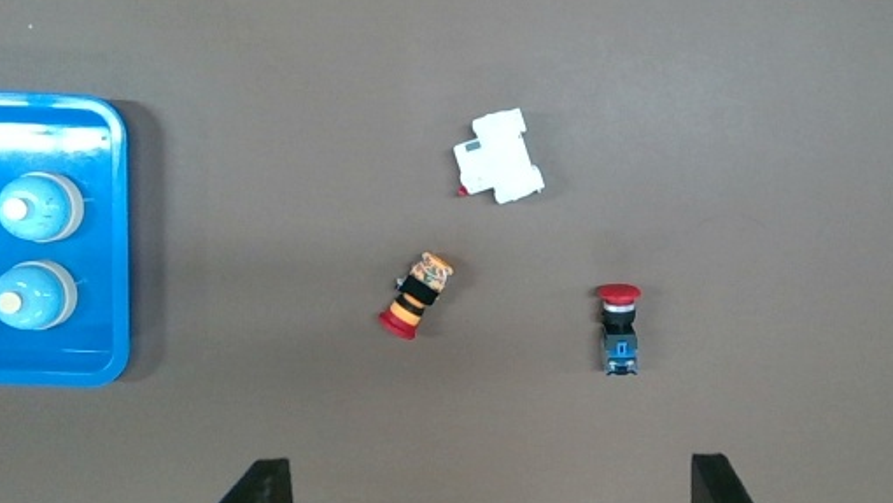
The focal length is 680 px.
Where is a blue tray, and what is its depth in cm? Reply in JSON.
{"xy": [25, 132], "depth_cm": 61.9}
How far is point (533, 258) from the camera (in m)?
0.64
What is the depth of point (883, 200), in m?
0.63
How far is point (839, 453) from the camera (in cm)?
65.6
